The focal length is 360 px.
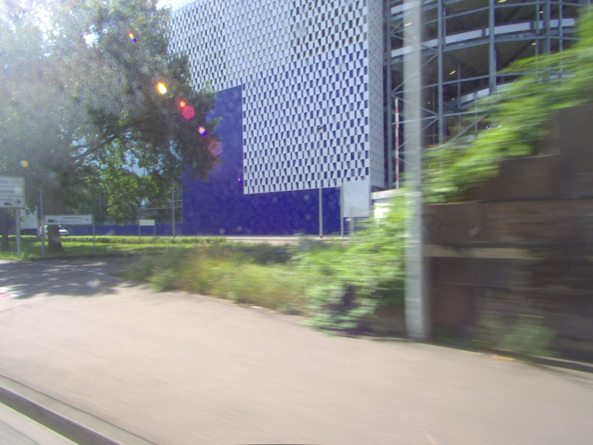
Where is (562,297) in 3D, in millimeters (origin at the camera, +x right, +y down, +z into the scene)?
(2596, 706, 3700)

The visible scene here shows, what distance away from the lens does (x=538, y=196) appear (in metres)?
3.87

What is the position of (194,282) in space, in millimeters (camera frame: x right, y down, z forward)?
(-2113, 1199, 7405)

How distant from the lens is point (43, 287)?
8561 millimetres

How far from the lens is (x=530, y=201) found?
3.86 meters

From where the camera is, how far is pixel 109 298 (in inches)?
271

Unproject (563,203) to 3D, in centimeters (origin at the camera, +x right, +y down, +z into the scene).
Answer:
(263, -18, 376)

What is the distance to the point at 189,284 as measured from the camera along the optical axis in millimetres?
7442

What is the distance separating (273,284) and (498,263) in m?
3.35

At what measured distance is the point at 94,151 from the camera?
65.3ft

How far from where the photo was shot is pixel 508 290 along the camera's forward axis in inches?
154

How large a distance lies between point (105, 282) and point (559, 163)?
9.33 m

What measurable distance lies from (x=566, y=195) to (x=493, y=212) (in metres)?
0.64

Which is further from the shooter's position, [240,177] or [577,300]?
[240,177]

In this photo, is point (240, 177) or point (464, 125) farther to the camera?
point (240, 177)

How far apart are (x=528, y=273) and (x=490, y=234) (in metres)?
0.52

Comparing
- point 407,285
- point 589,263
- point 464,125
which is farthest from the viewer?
point 464,125

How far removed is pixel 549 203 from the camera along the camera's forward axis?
3822 mm

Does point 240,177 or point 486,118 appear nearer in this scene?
point 486,118

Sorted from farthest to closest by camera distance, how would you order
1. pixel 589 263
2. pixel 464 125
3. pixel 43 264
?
pixel 43 264 → pixel 464 125 → pixel 589 263

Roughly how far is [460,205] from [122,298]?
610 centimetres

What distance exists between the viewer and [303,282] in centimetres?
675

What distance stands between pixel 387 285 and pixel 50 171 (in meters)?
18.8
